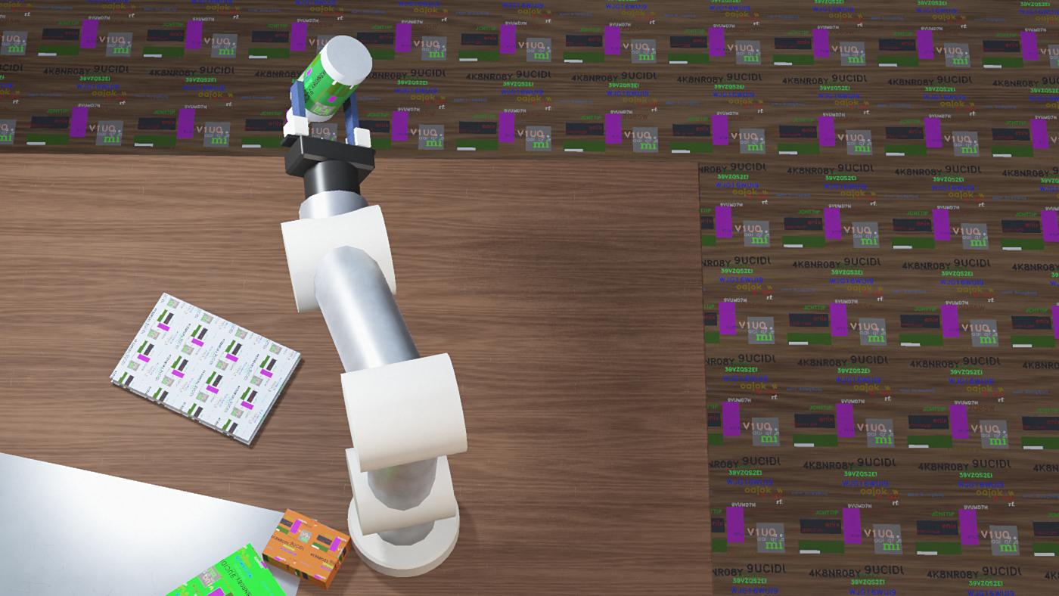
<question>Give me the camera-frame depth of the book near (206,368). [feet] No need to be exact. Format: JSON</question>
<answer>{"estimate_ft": 10}</answer>
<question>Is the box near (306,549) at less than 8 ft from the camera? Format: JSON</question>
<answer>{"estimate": false}</answer>
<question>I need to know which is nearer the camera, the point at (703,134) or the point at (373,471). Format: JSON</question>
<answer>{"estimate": "point at (373,471)"}</answer>
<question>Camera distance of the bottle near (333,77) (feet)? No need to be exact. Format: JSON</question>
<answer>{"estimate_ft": 9}</answer>
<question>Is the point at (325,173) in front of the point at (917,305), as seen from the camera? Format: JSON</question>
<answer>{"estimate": true}</answer>
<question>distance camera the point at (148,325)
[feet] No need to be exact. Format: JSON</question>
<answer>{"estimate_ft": 10}</answer>
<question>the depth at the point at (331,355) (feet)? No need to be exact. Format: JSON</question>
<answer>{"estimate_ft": 10}</answer>
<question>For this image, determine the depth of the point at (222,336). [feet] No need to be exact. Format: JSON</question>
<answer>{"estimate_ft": 10}</answer>
